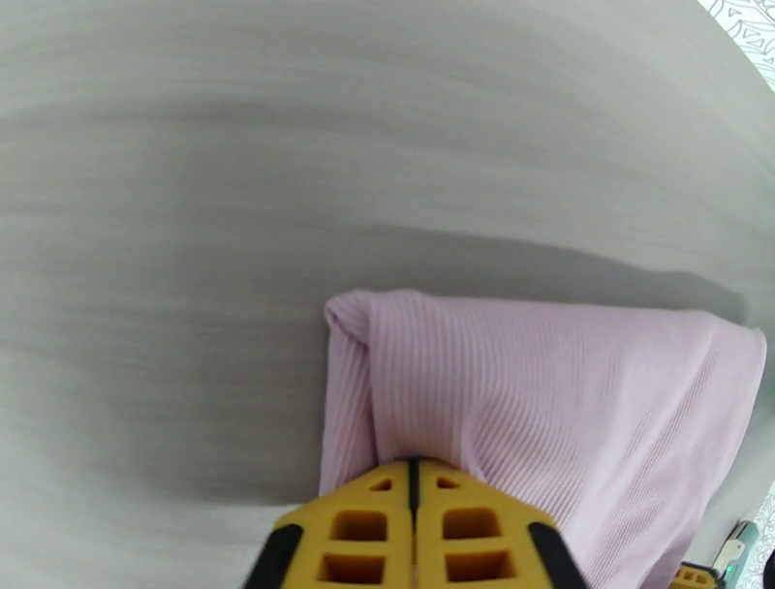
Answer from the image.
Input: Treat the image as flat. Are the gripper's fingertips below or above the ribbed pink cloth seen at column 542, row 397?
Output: Below
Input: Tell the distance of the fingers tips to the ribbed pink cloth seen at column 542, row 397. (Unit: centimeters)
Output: Roughly 3.8 centimetres
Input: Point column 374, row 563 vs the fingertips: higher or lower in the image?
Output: Lower
